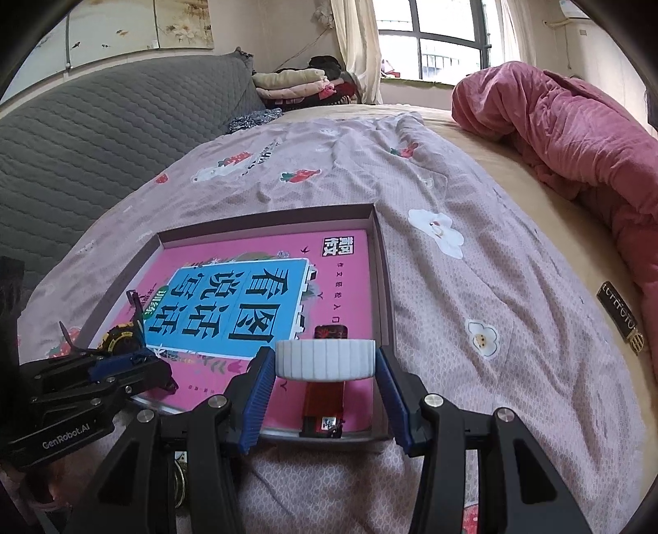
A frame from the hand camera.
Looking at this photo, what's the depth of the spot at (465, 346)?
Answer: 16.2 cm
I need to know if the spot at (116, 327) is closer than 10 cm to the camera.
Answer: Nope
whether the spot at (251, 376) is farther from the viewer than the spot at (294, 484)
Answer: Nope
